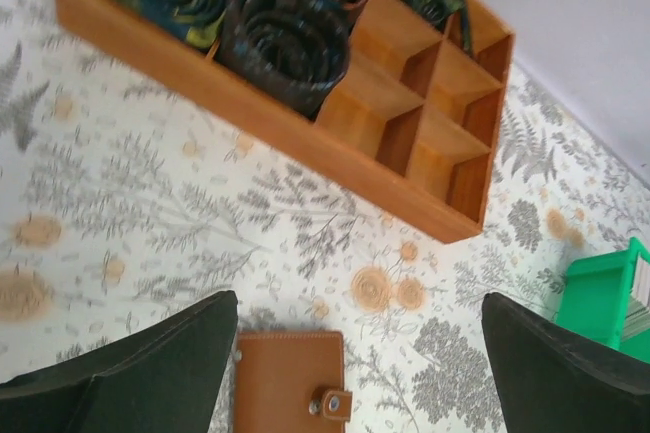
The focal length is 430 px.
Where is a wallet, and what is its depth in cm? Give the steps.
Pixel: (291, 399)
Opposite edges: (234, 406), (352, 406)
Size in pixels = 352 - 234 = 118 px
True size ≈ 8.2 cm
Depth = focal length × true size / size in pixels = 430 × 8.2 / 118 = 29.9 cm
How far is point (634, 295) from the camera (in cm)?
43.8
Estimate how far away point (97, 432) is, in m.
0.07
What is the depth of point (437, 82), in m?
0.45
